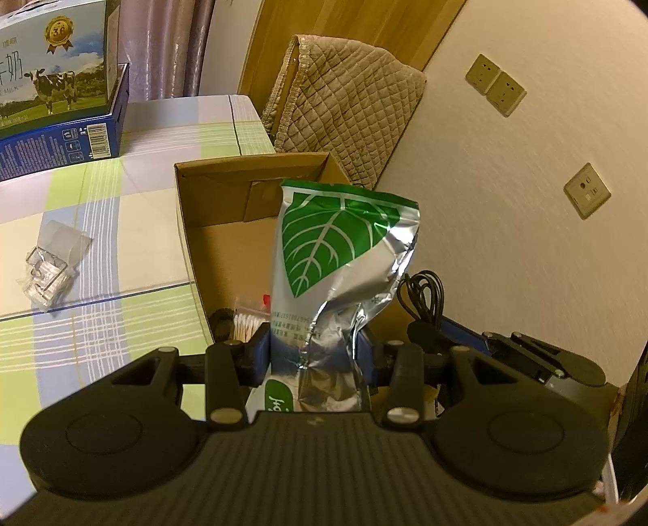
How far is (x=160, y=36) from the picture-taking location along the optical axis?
936 millimetres

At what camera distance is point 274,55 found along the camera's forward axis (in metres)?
0.563

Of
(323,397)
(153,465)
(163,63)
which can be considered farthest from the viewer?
(163,63)

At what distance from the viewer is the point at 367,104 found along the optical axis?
2.332 feet

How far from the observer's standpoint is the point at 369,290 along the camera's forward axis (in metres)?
0.132

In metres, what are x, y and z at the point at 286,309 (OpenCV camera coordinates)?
(-0.013, 0.023, 0.130)

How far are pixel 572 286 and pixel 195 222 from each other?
0.734 metres

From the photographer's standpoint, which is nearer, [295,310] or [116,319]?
[295,310]

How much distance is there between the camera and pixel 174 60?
1.056 metres

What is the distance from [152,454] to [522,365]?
0.678 feet

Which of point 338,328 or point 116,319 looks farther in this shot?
point 116,319

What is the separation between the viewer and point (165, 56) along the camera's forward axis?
1031 mm

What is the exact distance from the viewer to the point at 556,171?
1.543 feet

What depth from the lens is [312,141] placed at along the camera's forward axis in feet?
2.417

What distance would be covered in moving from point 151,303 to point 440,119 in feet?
2.624

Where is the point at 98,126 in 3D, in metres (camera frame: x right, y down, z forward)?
(-0.348, -0.209, 0.357)

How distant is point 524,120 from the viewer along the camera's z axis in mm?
507

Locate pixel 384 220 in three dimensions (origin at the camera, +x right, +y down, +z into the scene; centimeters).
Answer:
(3.2, -1.7, 13.8)

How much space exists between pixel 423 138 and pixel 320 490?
89.7cm

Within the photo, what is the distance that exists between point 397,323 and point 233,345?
276 mm

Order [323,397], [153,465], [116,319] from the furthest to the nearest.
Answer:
[116,319]
[323,397]
[153,465]

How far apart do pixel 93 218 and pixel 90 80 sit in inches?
8.35

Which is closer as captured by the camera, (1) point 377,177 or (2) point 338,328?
(2) point 338,328
